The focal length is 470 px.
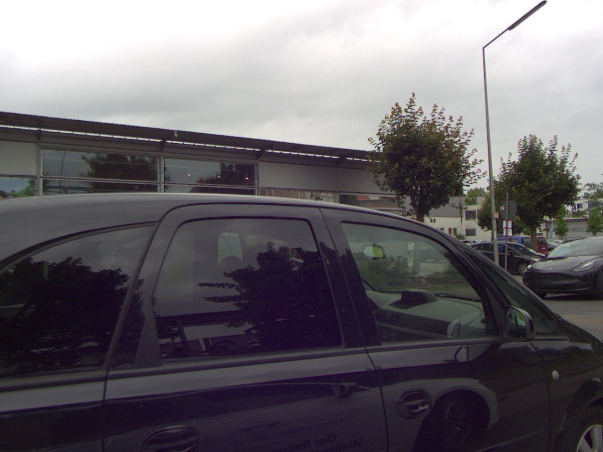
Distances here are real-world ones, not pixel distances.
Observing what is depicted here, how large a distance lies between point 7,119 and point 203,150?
6.12m

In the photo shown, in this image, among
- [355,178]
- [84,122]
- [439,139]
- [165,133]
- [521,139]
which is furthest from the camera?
[521,139]

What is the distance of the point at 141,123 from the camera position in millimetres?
14619

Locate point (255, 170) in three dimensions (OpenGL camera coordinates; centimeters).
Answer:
(-177, 205, -1790)

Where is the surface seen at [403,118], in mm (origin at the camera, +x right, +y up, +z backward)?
(3761, 3841, -17532)

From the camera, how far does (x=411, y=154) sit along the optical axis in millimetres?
17077

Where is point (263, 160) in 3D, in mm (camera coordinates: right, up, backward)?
(-1478, 2452, -18159)

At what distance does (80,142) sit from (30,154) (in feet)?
4.82

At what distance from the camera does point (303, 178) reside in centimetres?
1915

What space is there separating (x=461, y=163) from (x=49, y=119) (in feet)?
44.5

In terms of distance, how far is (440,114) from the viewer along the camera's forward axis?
58.2 ft

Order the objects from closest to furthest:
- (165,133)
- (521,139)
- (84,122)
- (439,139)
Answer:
(84,122)
(165,133)
(439,139)
(521,139)

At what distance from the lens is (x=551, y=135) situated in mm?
24372

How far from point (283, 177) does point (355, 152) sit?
3.56 meters

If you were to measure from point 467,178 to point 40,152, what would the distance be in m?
15.1

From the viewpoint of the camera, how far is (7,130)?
44.2 feet

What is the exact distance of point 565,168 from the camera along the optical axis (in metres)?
23.2

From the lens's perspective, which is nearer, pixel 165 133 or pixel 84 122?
pixel 84 122

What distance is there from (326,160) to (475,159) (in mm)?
5785

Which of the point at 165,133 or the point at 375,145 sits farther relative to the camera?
the point at 375,145

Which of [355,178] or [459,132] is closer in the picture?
[459,132]

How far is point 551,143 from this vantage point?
80.5 feet

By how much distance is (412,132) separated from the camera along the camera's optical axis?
17030 mm
